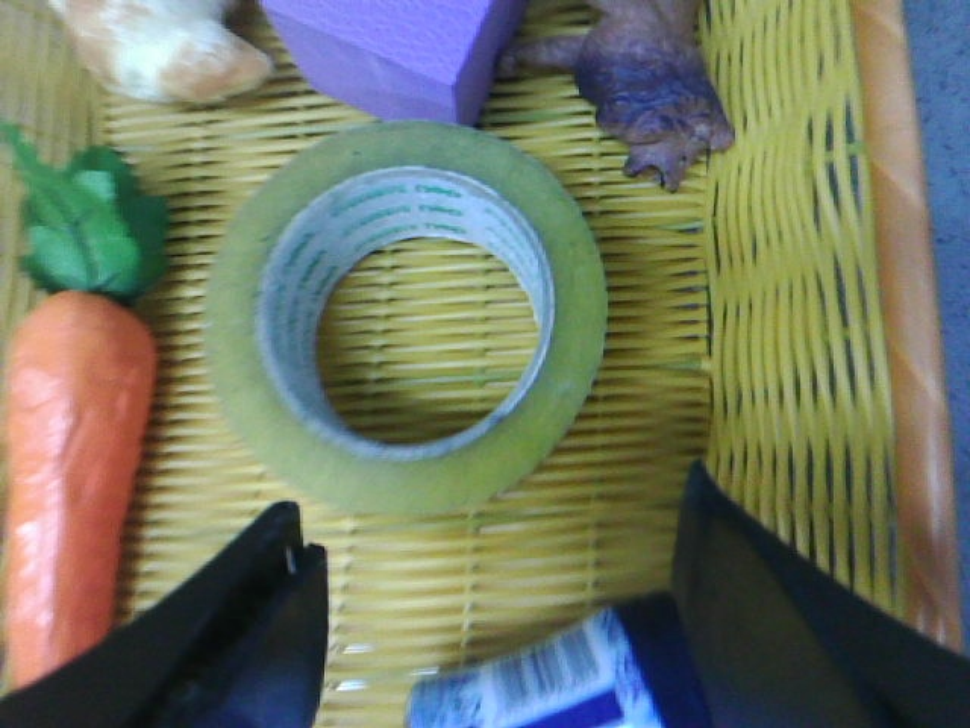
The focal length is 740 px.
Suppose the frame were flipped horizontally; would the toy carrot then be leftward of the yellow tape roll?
No
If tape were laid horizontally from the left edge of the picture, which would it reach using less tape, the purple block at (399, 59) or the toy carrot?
The toy carrot
